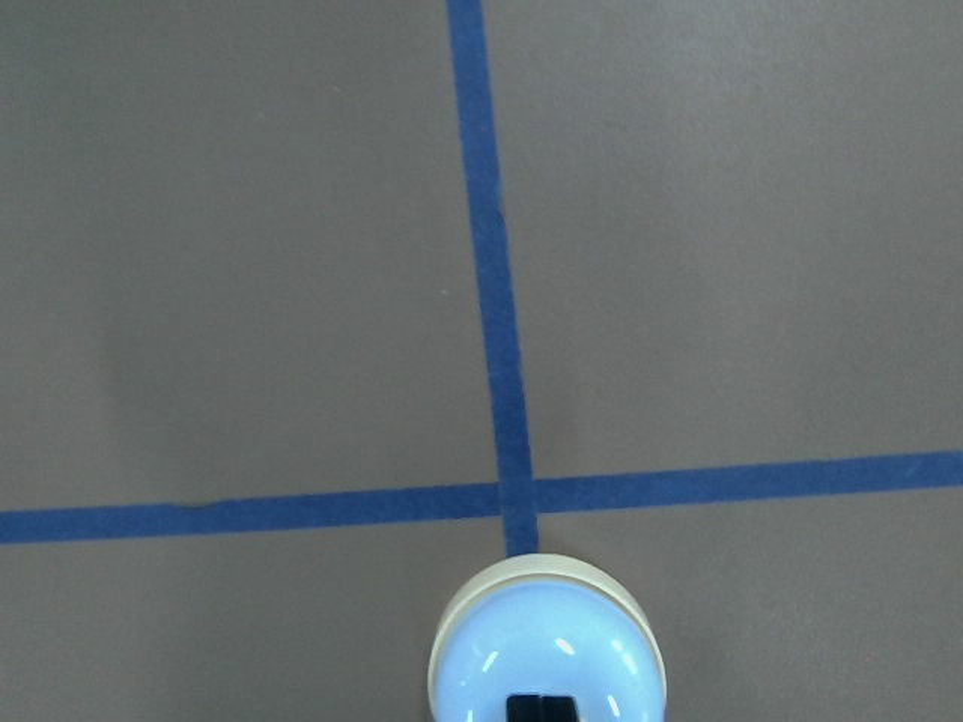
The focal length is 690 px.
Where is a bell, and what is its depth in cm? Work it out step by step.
Position in the image: (504, 649)
Edge pixels: (435, 637), (655, 637)
Apparent size = 655 - 435 = 220 px
Actual size ≈ 5.7 cm
Distance = focal length × actual size / apparent size = 690 × 5.7 / 220 = 17.9 cm
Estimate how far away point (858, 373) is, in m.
0.19
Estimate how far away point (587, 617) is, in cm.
17.1
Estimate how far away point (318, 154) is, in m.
0.20
